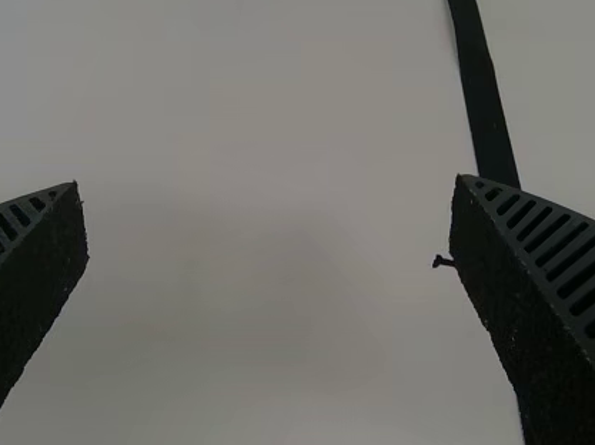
1. distance from camera to the black strip @ (x=478, y=73)? I need it in cm. Round it.
40
2. How far is the surface at (x=196, y=3) from where the picture was taken? I need it in cm. Round it.
45
3. Need to know how much deeper the surface at (x=62, y=134) is than the surface at (x=113, y=402). I need it in cm. Round it.
10
4. What distance is the surface at (x=127, y=144) from the camera at? I need it in cm. Round it.
36
5. What's the range from the camera to the surface at (x=344, y=63)? I need it in cm. Round it.
40
